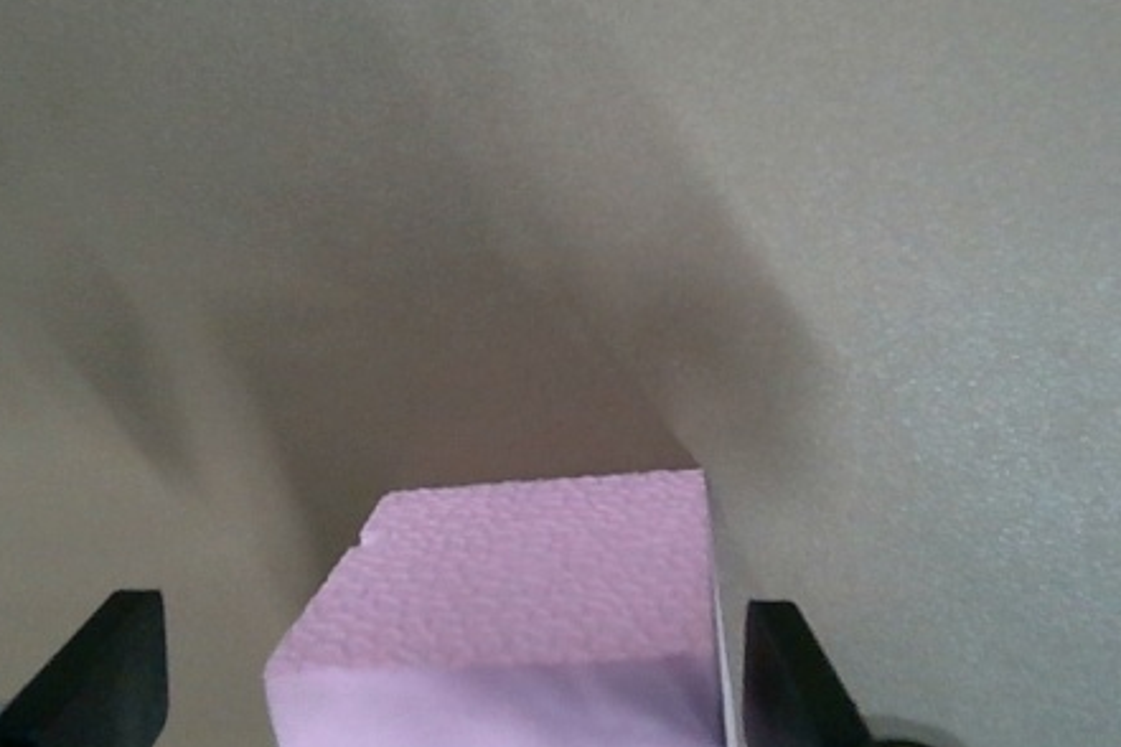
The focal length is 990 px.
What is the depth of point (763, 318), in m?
0.169
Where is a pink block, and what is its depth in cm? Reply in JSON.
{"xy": [496, 684], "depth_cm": 12.5}
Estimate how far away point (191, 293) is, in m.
0.184
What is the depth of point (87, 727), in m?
0.123
